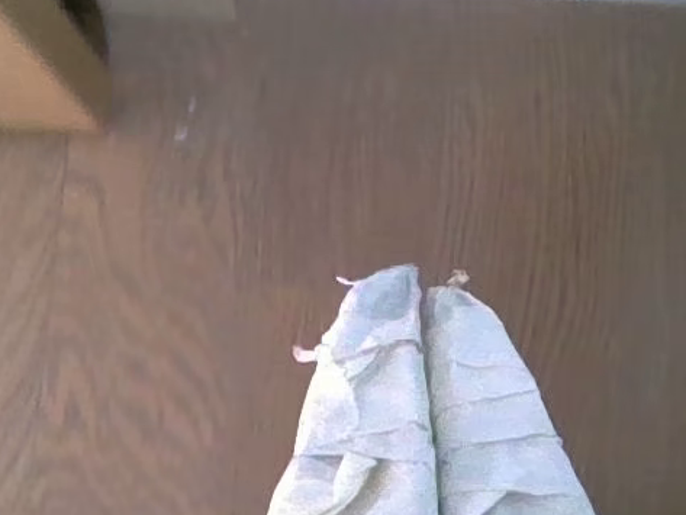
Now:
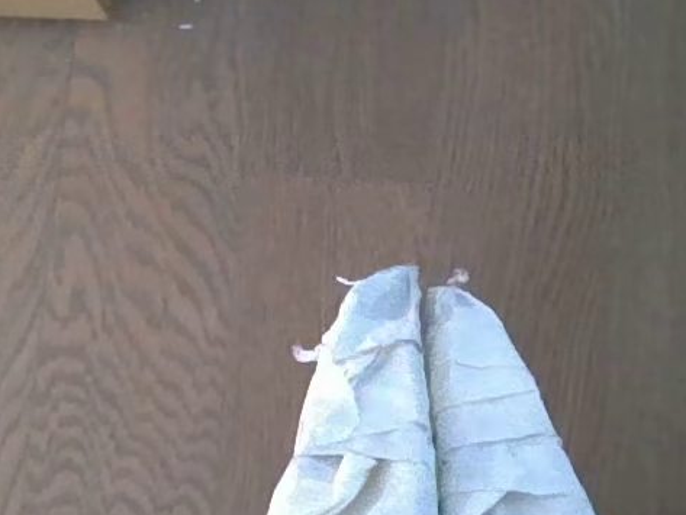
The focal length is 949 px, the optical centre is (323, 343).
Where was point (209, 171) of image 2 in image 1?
[204, 282]
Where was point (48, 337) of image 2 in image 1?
[42, 451]
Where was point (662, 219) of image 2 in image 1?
[660, 331]
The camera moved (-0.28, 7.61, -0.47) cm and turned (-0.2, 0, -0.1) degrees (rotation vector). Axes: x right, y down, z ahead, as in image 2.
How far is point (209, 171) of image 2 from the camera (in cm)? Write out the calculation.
In image 1: (204, 282)
Lens distortion: small
Without the rotation = (204, 282) rotated by (0.2, 0, 0.1) degrees = (204, 278)
Disparity in y = 278 − 171 = 107 px
Pixels from centre = 278 − 343 = -65 px
Depth = (focal length × move down − pixels from centre × move ahead) ÷ disparity = (949 × 7.61 − (-65) × (-0.47)) ÷ 107 = (7221.89 − 30.55) ÷ 107 = 7191.34 ÷ 107 = 67.2 cm
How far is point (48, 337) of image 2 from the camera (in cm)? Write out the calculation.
In image 1: (42, 451)
Lens distortion: small
Without the rotation = (42, 451) rotated by (0.2, 0, 0.1) degrees = (42, 447)
Disparity in y = 447 − 337 = 110 px
Pixels from centre = 447 − 343 = 104 px
Depth = (focal length × move down − pixels from centre × move ahead) ÷ disparity = (949 × 7.61 − 104 × (-0.47)) ÷ 110 = (7221.89 − (-48.88)) ÷ 110 = 7270.77 ÷ 110 = 66.1 cm
